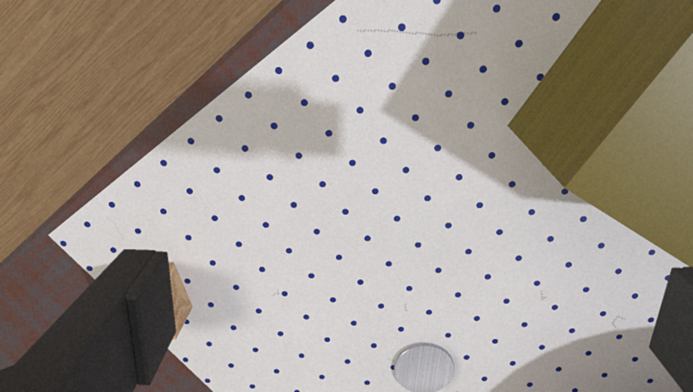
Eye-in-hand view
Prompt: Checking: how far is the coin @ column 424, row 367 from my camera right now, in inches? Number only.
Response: 8.9

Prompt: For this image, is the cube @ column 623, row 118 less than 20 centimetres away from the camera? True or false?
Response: True.

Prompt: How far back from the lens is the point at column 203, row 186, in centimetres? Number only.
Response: 20.1

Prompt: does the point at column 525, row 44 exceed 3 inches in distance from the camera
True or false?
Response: True.

